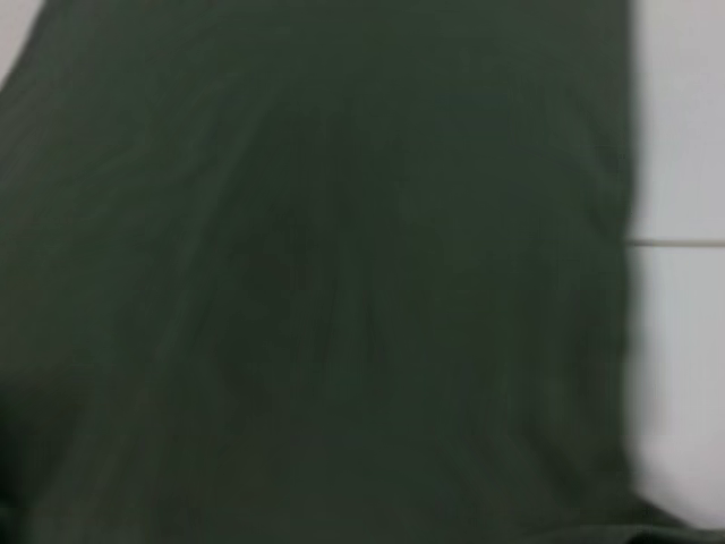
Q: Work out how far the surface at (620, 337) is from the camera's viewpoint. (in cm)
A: 32.0 centimeters
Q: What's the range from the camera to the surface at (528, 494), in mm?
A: 295 millimeters
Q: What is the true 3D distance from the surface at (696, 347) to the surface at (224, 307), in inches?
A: 9.8 inches
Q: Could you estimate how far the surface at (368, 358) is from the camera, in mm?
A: 356 millimeters
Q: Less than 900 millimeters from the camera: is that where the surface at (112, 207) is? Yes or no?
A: yes
